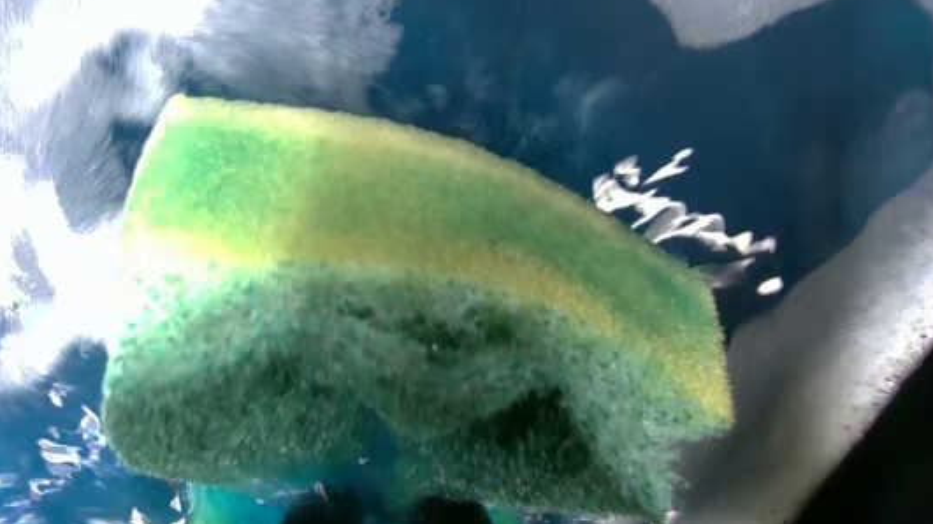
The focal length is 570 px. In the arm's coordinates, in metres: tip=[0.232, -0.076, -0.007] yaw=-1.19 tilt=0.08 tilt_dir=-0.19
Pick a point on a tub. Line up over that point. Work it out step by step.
Tub: at (742, 102)
Spot straight below the gripper: (385, 458)
Error right in the image: about 0.045 m
Error up in the image: about 0.058 m
Image right, in the arm's axes = (cos(yaw), sin(yaw)) = (cos(-1.19), sin(-1.19)) = (0.372, -0.928)
Image up, in the arm's axes = (-sin(yaw), cos(yaw)) = (0.928, 0.372)
Move = error right * image right + error up * image up = 0.045 * (0.372, -0.928) + 0.058 * (0.928, 0.372) = (0.071, -0.020) m
Target = tip + move = (0.232, -0.076) + (0.071, -0.020) = (0.303, -0.096) m
Length of the move = sqrt(0.071^2 + (-0.020)^2) = 0.074 m
Already lined up (within 0.02 m)? 0.074 >= 0.02, so no
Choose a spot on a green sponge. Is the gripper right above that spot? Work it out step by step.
Green sponge: at (408, 331)
Spot straight below the gripper: (385, 458)
Error right in the image: about 0.001 m
Error up in the image: about 0.038 m
Image right, in the arm's axes = (cos(yaw), sin(yaw)) = (cos(-1.19), sin(-1.19)) = (0.372, -0.928)
Image up, in the arm's axes = (-sin(yaw), cos(yaw)) = (0.928, 0.372)
Move = error right * image right + error up * image up = 0.001 * (0.372, -0.928) + 0.038 * (0.928, 0.372) = (0.036, 0.013) m
Target = tip + move = (0.232, -0.076) + (0.036, 0.013) = (0.268, -0.063) m
Length of the move = sqrt(0.036^2 + 0.013^2) = 0.038 m
Lined up (within 0.02 m)? 0.038 >= 0.02, so no
